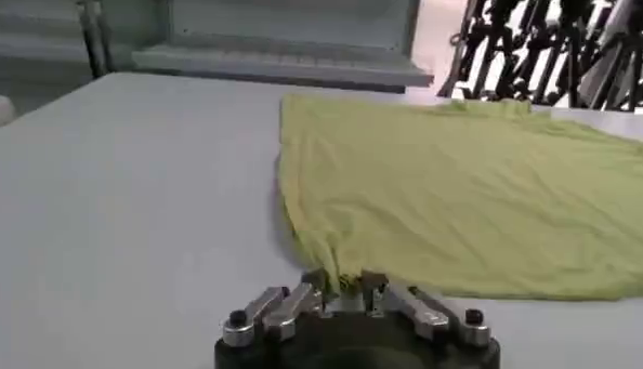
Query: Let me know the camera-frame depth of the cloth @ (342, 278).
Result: Approximately 23 centimetres.
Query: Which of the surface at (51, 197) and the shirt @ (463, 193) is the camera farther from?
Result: the shirt @ (463, 193)
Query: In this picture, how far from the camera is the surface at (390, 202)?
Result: 32 centimetres.
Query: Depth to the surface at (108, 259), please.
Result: It's about 23 centimetres away.
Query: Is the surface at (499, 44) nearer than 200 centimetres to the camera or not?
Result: Yes
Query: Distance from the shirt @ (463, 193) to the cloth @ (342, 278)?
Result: The distance is about 18 centimetres.
